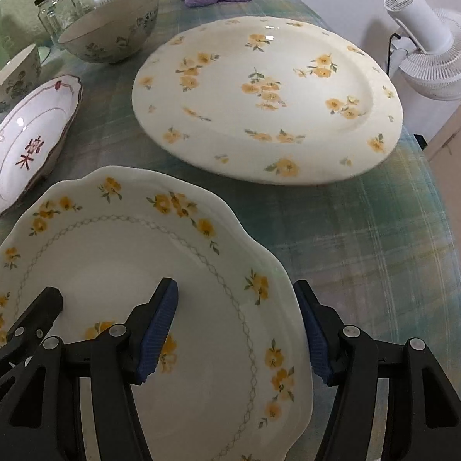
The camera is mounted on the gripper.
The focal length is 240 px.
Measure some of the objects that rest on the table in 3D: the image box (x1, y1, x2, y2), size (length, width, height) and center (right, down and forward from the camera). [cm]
1. oval floral plate: [132, 17, 403, 184]; [19.6, 19.5, 3.5]; [3.1, -11.3, 15.5] cm

